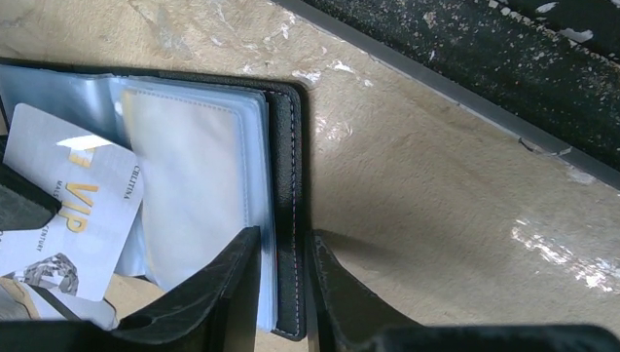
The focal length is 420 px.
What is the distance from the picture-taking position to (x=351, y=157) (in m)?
0.13

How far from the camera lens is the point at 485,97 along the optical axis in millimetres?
125

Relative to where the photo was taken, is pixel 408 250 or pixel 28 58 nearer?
pixel 408 250

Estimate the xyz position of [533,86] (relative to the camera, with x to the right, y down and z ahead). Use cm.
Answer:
(6.4, -2.5, 11.9)

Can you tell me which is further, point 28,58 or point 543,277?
point 28,58

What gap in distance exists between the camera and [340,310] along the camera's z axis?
0.08 metres

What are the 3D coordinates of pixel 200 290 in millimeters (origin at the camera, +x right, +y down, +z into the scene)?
(-23, 24, 89)

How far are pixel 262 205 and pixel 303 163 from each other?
0.79 inches

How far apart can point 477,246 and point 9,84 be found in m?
0.20

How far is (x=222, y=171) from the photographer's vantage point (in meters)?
0.14

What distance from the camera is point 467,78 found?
0.12 meters

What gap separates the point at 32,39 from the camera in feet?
0.58

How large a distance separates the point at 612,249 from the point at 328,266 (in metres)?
0.07

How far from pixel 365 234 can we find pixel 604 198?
6.8cm

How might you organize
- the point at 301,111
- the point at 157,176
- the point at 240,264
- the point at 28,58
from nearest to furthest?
the point at 240,264 < the point at 301,111 < the point at 157,176 < the point at 28,58

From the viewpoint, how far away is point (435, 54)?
127 mm

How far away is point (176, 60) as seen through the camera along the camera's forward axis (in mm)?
147

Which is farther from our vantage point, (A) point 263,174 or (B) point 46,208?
(B) point 46,208

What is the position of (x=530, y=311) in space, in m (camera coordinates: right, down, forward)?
(0.067, 0.041, 0.127)

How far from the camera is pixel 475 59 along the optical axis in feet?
0.40

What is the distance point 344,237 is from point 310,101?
48 millimetres

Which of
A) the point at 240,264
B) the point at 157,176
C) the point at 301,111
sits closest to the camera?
the point at 240,264
